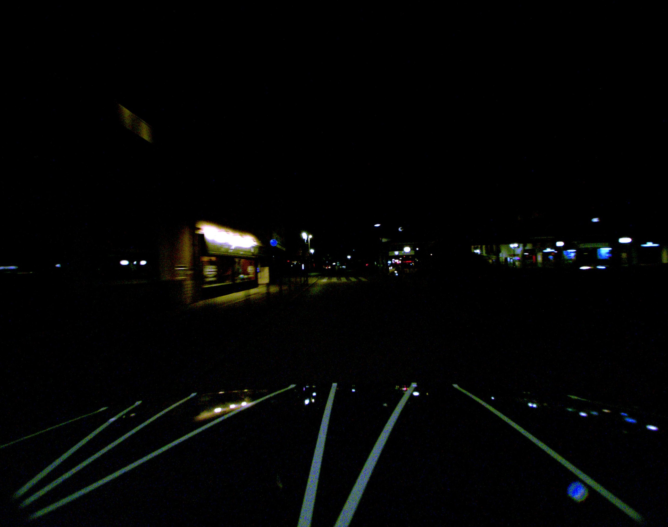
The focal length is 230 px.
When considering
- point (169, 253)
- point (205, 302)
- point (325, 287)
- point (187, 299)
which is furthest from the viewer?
point (325, 287)

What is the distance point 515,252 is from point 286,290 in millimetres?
47565

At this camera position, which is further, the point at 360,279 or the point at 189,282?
the point at 360,279

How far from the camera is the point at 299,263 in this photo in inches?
2322

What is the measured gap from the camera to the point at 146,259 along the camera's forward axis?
8464 mm

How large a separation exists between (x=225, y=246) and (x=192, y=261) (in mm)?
2389

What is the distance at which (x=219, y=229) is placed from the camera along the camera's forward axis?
12.1 metres

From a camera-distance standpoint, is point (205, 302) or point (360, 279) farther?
point (360, 279)

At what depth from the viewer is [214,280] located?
13.5 m

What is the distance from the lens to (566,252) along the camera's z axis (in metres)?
38.4

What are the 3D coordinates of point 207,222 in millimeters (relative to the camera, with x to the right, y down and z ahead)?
(-6003, -2032, 10986)

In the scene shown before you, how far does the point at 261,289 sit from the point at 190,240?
7138mm

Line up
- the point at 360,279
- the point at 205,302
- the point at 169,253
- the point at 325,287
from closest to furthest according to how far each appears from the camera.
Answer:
the point at 169,253 → the point at 205,302 → the point at 325,287 → the point at 360,279

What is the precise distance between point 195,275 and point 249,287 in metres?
5.51

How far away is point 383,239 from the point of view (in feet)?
75.5

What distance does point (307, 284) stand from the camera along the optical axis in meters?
19.1

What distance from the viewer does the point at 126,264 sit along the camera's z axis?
755 cm

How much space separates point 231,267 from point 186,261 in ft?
12.1

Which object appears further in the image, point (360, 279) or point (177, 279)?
point (360, 279)

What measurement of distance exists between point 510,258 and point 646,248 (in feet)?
61.8

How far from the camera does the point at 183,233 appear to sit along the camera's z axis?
9.47 metres

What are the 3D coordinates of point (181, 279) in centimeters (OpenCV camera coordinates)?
(-610, 54, 932)

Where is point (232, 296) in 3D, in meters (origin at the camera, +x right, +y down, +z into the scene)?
(-5.59, 1.66, 12.72)
